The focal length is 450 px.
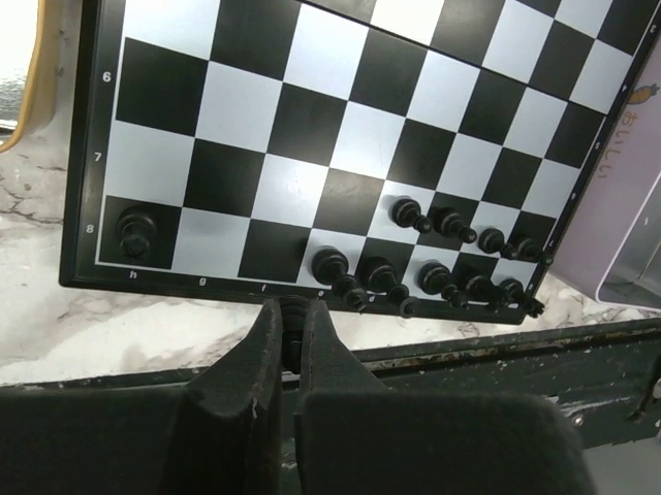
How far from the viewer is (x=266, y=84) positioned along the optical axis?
0.190 metres

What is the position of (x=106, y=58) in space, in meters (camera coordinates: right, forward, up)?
(-0.085, 0.167, 0.072)

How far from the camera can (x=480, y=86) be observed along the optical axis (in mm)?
224

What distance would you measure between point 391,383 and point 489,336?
0.080 metres

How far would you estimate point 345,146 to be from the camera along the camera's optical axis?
213mm

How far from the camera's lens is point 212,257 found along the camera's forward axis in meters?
0.213

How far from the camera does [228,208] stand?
8.10 inches

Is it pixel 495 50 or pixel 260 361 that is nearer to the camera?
pixel 260 361

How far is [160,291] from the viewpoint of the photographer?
0.211 metres

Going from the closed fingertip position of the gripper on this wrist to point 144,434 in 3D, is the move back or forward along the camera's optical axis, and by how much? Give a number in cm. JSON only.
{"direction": "back", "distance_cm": 11.7}

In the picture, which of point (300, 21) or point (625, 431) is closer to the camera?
point (300, 21)

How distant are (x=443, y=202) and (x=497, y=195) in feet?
0.116

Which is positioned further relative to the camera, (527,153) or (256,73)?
(527,153)

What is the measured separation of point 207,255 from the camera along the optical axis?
0.693ft

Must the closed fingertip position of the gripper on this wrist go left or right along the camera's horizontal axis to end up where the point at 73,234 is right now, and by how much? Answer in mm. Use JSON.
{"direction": "left", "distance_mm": 99}

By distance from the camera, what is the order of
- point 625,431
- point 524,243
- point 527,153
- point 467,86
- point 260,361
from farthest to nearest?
1. point 625,431
2. point 524,243
3. point 527,153
4. point 467,86
5. point 260,361

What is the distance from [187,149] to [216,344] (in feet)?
0.380

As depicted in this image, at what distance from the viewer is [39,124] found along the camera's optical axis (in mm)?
160

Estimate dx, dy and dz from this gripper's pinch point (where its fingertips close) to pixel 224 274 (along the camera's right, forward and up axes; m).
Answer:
(-0.041, 0.070, 0.007)

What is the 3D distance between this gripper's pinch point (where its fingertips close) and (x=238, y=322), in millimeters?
113

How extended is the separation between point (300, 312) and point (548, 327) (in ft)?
0.931

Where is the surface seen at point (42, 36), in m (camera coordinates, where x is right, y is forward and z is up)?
(-0.087, 0.132, 0.064)

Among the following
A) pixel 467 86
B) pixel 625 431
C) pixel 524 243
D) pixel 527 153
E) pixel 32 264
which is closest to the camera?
pixel 32 264

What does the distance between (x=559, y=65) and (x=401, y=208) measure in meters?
0.112

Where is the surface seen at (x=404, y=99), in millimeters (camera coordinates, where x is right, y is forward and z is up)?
(35, 213, 70)

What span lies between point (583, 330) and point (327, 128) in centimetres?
29.5

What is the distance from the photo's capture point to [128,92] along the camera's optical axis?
0.174 metres
